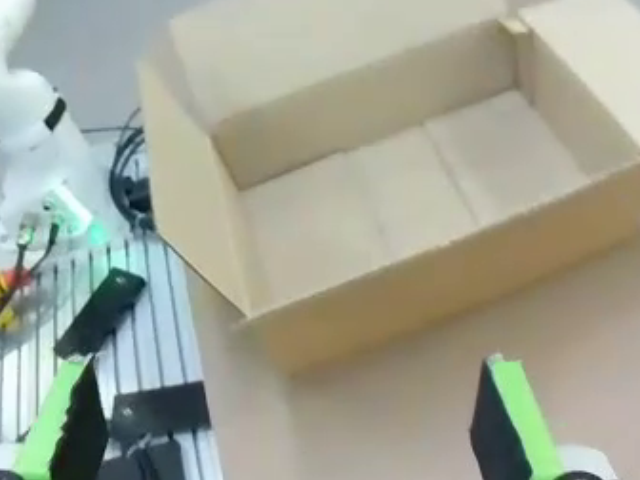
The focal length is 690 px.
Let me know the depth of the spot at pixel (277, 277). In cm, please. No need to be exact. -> 69 cm
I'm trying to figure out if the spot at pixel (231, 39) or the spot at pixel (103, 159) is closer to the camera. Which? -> The spot at pixel (231, 39)
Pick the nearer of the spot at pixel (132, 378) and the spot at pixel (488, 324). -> The spot at pixel (488, 324)
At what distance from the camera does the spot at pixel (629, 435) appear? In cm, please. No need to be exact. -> 50 cm
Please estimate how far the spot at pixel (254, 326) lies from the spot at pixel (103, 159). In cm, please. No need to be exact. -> 65 cm
